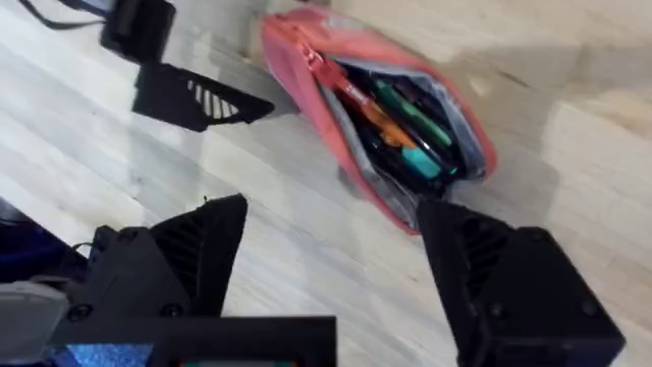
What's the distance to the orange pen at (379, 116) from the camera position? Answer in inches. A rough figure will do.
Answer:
Estimated at 12in.
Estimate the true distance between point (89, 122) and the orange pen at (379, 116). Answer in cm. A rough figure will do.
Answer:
Roughly 39cm in a straight line.
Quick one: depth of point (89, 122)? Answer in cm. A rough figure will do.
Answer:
About 48cm from the camera.
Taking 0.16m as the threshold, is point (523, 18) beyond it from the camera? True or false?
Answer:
true
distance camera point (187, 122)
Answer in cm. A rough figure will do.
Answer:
Estimated at 28cm.
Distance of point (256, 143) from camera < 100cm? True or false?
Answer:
true
